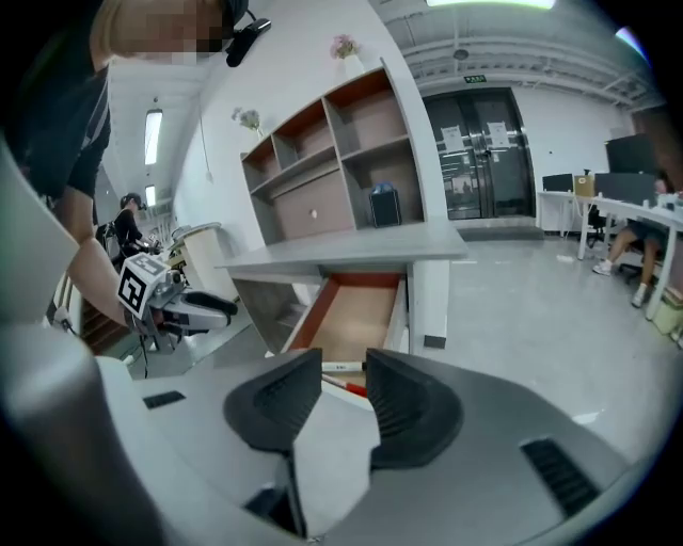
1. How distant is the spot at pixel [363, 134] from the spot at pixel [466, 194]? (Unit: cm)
Approximately 273.2 centimeters
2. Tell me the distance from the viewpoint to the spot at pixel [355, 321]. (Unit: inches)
Approximately 13.3 inches
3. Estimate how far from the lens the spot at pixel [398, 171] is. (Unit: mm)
Approximately 519 millimeters
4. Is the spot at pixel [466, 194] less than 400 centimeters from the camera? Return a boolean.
True
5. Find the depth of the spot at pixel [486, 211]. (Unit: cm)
Approximately 210.4 centimeters
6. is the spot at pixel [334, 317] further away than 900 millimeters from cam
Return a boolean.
False
